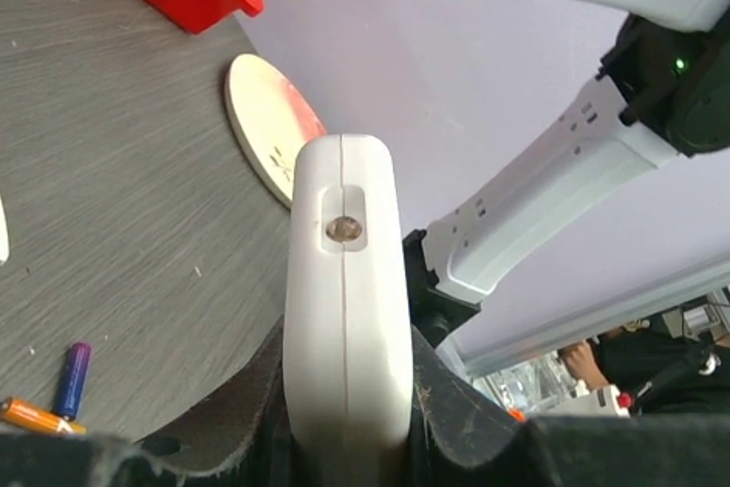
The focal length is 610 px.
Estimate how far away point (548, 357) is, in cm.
129.7
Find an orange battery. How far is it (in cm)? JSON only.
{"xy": [13, 410], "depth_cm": 28.1}
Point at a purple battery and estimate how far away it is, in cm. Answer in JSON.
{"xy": [78, 359], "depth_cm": 32.3}
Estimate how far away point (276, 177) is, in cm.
61.5
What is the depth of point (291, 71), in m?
0.791
